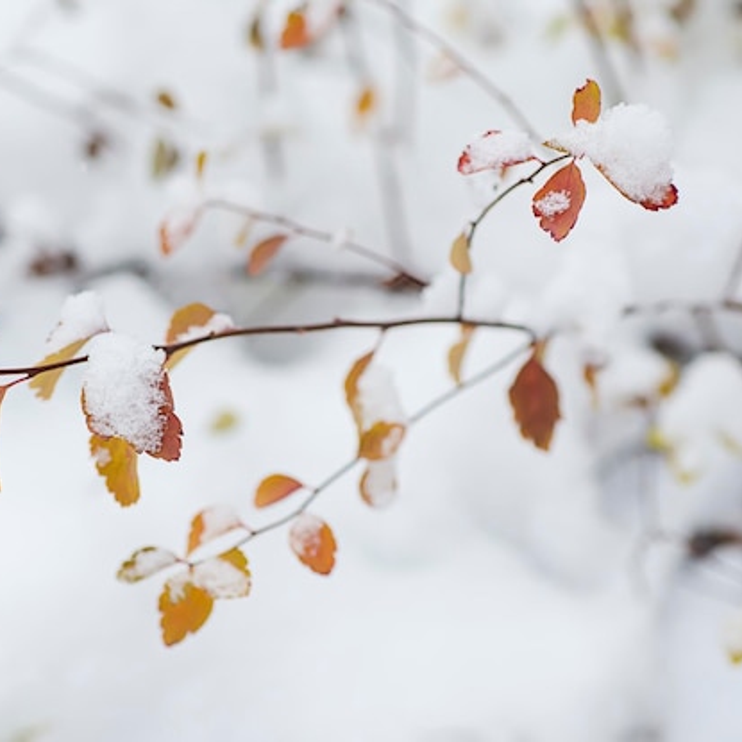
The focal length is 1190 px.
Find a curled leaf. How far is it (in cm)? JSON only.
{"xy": [535, 401], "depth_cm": 31.3}
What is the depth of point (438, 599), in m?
0.45
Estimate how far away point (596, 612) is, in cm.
45.4
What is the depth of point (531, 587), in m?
0.47
